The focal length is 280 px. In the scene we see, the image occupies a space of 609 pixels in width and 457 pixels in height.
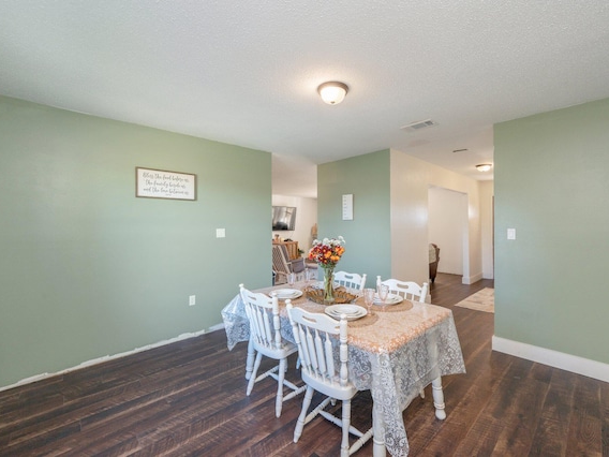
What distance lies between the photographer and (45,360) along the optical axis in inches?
103

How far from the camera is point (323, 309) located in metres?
2.02

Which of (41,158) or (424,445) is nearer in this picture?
(424,445)

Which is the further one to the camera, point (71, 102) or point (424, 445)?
point (71, 102)

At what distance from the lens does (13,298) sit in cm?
249

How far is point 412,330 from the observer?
63.3 inches

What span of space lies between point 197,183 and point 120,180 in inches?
31.6

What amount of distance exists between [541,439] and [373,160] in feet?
11.3

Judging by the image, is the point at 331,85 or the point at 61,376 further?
the point at 61,376

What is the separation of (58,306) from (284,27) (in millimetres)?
3030

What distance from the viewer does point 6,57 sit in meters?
1.92

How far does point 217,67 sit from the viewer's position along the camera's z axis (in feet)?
6.56

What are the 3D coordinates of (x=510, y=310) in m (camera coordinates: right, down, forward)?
(2.16, 0.86, 2.91)

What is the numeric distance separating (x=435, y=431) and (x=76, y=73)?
11.5ft

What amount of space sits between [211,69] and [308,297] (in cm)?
182

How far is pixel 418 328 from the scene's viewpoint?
164 centimetres

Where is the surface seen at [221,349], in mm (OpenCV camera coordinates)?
(-897, 1312, 3119)

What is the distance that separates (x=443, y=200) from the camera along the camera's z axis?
7.33m

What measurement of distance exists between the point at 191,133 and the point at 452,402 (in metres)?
3.69

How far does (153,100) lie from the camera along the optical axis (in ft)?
8.28

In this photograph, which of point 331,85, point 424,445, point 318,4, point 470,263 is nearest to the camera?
point 318,4

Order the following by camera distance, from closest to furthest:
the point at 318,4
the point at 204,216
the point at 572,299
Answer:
the point at 318,4 → the point at 572,299 → the point at 204,216

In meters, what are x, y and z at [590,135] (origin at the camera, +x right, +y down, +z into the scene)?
(2.57, -0.83, 2.47)
